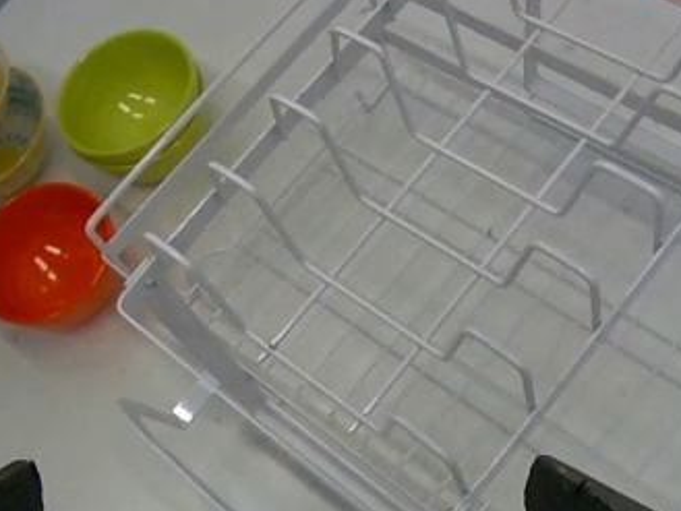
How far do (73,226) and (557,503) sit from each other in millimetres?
526

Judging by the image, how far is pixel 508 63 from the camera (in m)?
0.638

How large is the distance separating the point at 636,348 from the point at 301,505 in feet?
0.770

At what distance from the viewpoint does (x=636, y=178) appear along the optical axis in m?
0.575

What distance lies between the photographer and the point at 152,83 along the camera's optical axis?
646 mm

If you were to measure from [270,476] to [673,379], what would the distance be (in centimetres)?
26.1

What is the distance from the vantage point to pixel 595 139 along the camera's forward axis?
1.885 ft

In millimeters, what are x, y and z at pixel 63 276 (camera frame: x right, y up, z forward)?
(-205, -15, 593)

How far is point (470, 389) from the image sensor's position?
526mm

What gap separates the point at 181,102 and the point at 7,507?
53.8cm

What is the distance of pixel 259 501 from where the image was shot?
1.690ft

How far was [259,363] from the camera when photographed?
1.822 ft

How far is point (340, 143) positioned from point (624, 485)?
316 millimetres

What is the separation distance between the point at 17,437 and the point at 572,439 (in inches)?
15.07

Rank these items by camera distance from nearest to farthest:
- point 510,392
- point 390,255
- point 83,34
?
point 510,392
point 390,255
point 83,34

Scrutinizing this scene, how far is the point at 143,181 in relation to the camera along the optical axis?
2.063 feet

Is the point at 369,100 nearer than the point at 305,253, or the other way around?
the point at 305,253

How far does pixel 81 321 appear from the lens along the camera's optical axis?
0.601 meters

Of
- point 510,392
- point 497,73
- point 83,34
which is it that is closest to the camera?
point 510,392

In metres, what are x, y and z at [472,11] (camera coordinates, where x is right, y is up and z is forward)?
(0.102, 0.188, 0.670)

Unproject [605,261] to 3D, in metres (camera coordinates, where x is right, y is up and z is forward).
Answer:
(0.174, -0.005, 0.552)

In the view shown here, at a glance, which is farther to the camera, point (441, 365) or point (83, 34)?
point (83, 34)

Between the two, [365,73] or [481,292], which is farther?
[365,73]
